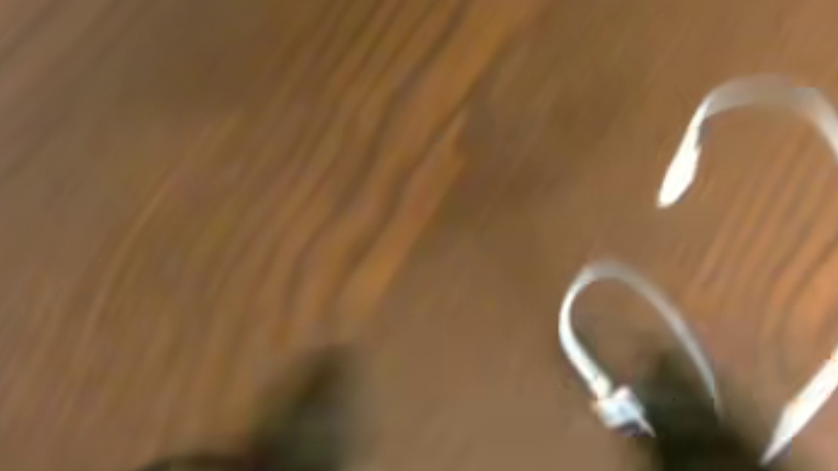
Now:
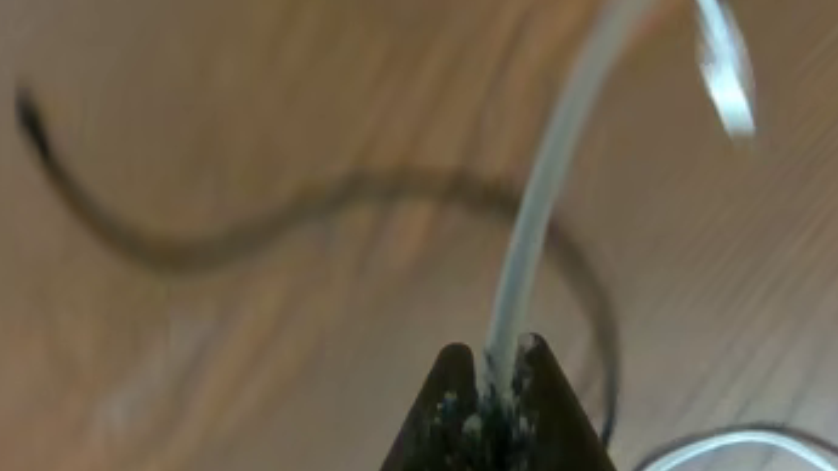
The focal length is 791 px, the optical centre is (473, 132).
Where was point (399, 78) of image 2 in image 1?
[190, 342]
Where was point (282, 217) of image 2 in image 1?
out of view
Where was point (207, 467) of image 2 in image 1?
out of view
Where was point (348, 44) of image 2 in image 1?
[136, 321]
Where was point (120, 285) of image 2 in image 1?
out of view
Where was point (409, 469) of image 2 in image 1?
on the gripper
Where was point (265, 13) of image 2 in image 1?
[51, 308]
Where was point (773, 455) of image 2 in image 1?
out of view
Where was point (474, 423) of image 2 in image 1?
on the gripper
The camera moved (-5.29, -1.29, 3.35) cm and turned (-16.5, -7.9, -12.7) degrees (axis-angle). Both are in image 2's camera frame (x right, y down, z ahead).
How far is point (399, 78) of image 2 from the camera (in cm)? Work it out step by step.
Match in image 1: (190, 342)
Lens distortion: small
Without the rotation = (190, 342) rotated by (16.5, 7.9, 12.7) degrees = (301, 56)
Parallax in x = 301 - 399 = -98 px
Pixels from centre = 301 - 473 = -172 px
Depth = (focal length * move right - pixels from centre * move ahead) / parallax = (791 * (-5.29) - (-172) * 3.35) / (-98) = (-4184.39 - (-576.2)) / (-98) = -3608.19 / (-98) = 36.8 cm
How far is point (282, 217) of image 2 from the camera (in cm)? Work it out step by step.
Match in image 1: out of view, so can't triangulate
Depth by eye ~ 36.6 cm
